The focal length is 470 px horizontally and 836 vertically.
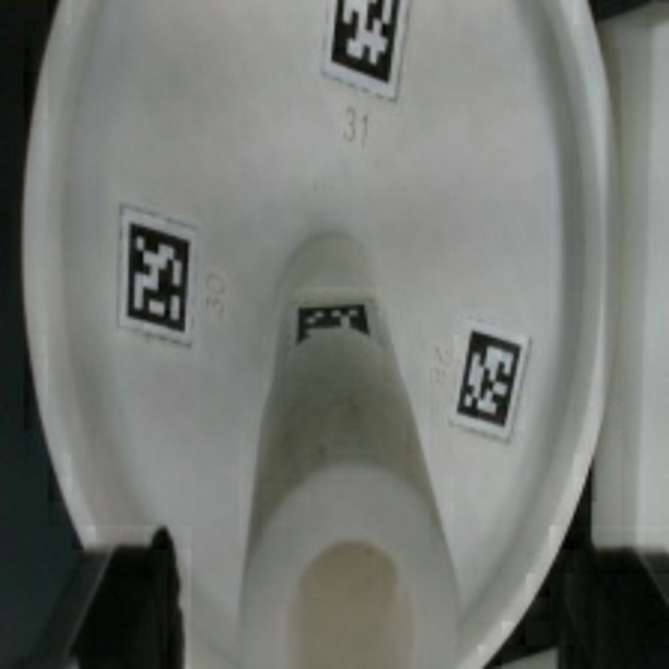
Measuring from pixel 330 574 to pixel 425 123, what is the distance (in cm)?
10.1

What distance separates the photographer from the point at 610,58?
15.6cm

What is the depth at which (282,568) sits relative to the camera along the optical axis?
0.279 feet

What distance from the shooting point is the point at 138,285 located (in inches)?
6.70

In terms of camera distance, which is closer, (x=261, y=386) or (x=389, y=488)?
(x=389, y=488)

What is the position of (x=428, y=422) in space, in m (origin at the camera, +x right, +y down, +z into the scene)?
(0.036, 0.021, 0.189)

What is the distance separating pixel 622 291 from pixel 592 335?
13 millimetres

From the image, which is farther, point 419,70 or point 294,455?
point 419,70

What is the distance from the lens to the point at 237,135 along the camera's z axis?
161mm

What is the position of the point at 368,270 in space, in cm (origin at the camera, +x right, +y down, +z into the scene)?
(1.1, -1.2, 17.1)

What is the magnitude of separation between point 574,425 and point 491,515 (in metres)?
0.04

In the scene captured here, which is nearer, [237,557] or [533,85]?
[533,85]

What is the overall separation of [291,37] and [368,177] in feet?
0.12

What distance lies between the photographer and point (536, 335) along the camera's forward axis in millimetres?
184

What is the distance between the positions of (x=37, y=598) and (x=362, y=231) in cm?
15.9

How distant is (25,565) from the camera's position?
0.19 metres

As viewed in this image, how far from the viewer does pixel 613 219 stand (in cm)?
16.4

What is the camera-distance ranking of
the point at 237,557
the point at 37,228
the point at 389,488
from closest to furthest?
the point at 389,488, the point at 37,228, the point at 237,557

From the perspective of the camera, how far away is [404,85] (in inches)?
6.35

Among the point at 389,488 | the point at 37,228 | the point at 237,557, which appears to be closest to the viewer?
the point at 389,488

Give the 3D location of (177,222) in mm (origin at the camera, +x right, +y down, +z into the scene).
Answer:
(-57, -21, 166)

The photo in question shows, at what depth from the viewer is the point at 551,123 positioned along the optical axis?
166mm

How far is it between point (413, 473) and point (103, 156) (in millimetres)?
128
